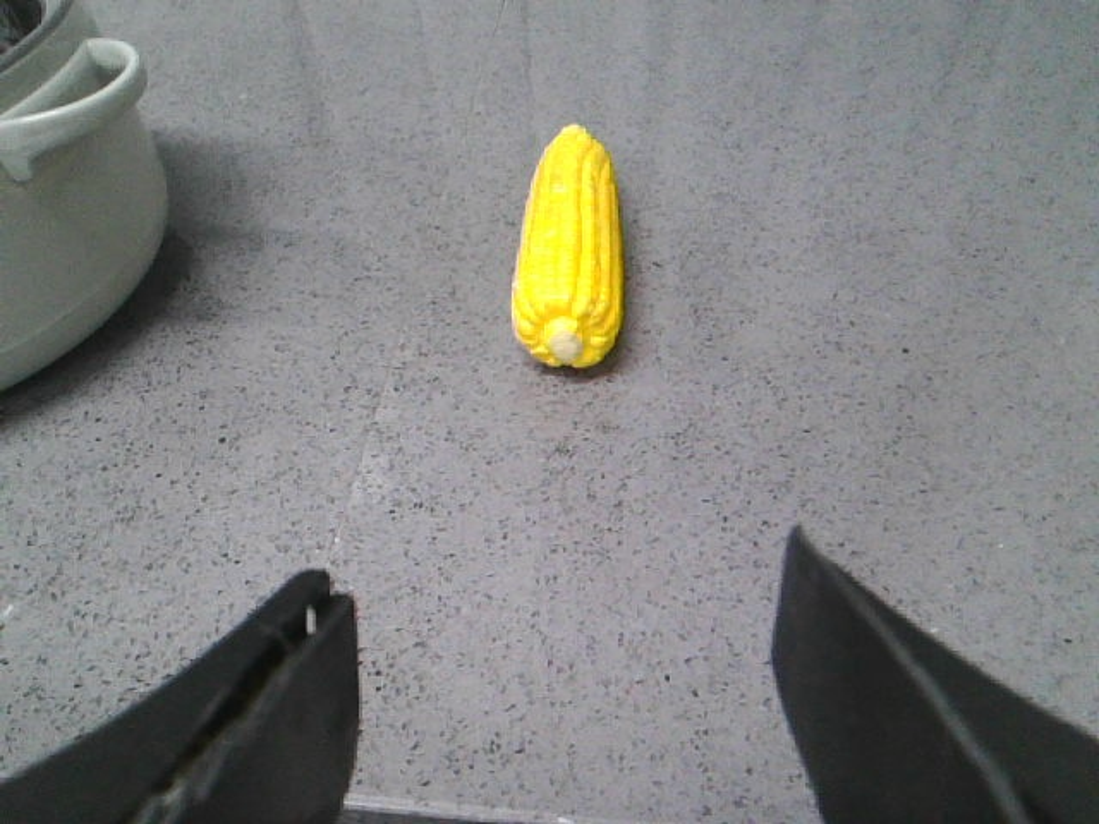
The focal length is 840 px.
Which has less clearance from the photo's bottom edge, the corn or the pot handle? the corn
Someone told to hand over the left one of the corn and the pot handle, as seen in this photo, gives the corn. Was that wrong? yes
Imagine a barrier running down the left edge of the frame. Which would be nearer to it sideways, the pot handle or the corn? the pot handle
